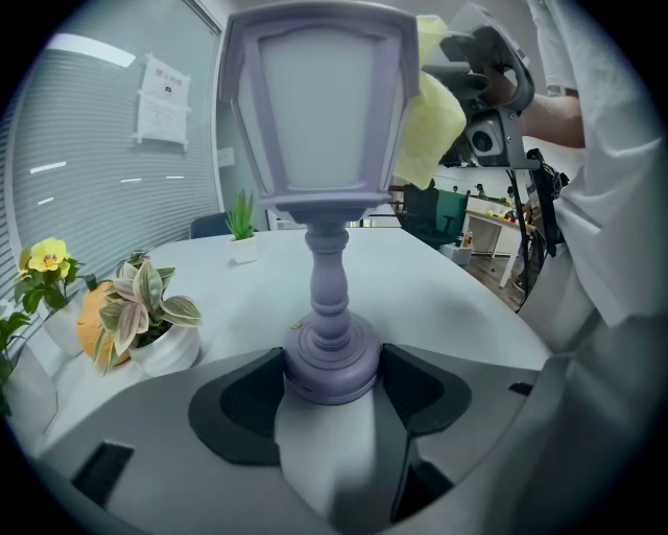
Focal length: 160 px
The camera is separated from the spot at (272, 384) by 7.0 cm.
Measured from the camera, the farther of the spot at (234, 280) and the spot at (354, 318) is the spot at (234, 280).
From the look of it, the lamp at (312, 124) is 3.5 cm from the camera.
Of the spot at (396, 258) and the spot at (385, 367), the one with the larger depth is the spot at (396, 258).
Depth-wise, of the spot at (428, 317) and the spot at (343, 372), the nearer is the spot at (343, 372).
In the real scene, the spot at (354, 318) and the lamp at (312, 124) are separated by 10.0 cm, point to point.
The spot at (343, 372) and the spot at (272, 384) sit about 4.0 cm from each other.
